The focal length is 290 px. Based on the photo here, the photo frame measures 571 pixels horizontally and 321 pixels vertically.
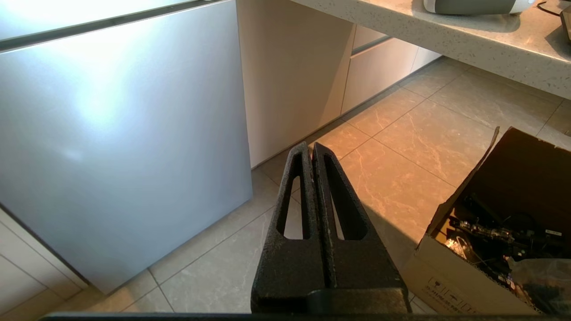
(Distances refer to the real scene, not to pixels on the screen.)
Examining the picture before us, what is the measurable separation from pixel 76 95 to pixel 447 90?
192.8 centimetres

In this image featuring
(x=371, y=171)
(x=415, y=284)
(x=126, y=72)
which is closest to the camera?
(x=126, y=72)

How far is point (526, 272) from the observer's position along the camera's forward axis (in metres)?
0.728

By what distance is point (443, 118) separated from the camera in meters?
1.611

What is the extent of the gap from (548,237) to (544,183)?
0.200 meters

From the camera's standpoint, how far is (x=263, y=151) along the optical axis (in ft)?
3.960

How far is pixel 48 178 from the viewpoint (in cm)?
60.4

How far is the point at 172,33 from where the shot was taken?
620 mm

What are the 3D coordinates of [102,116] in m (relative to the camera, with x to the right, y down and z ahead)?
(-0.396, -0.095, 0.612)

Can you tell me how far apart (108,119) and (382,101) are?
1.485 metres

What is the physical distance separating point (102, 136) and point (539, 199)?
135.8 centimetres

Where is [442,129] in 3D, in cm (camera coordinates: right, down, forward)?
(84.1, -17.1, 154.2)

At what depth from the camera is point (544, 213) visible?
39.32 inches

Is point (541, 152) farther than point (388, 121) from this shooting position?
No

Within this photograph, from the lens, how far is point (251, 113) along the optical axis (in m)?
1.026

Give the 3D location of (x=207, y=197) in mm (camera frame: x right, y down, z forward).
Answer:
(-275, 128, 993)

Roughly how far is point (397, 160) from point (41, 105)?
4.306 feet

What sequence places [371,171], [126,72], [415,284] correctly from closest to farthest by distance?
1. [126,72]
2. [415,284]
3. [371,171]

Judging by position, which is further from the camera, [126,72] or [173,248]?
[173,248]

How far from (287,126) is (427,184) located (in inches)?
26.68

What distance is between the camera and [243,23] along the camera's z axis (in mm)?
801

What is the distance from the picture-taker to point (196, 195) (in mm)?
951

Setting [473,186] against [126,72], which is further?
[473,186]
